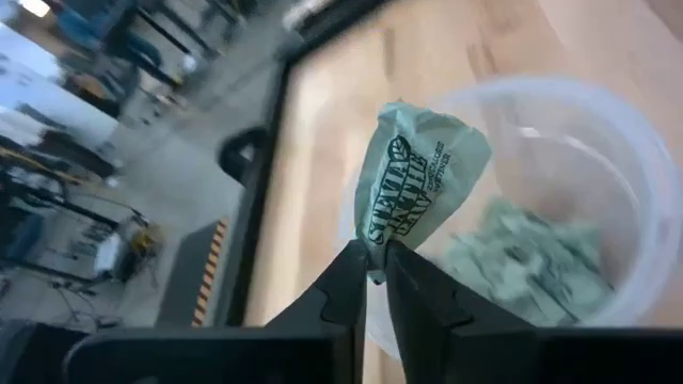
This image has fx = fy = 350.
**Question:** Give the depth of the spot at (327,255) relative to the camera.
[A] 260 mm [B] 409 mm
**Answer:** A

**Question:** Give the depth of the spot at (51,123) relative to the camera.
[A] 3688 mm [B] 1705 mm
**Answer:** A

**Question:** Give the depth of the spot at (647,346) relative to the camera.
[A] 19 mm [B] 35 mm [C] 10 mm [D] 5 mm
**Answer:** B

